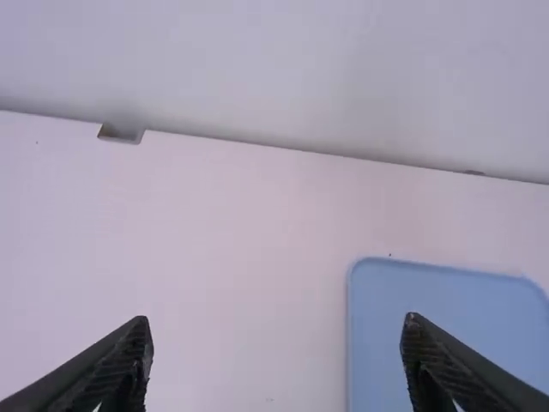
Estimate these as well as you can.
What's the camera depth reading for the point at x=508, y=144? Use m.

0.512m.

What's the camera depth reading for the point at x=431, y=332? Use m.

0.078m.

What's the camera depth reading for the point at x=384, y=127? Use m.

0.505m.

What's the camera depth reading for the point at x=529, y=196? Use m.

0.534m.

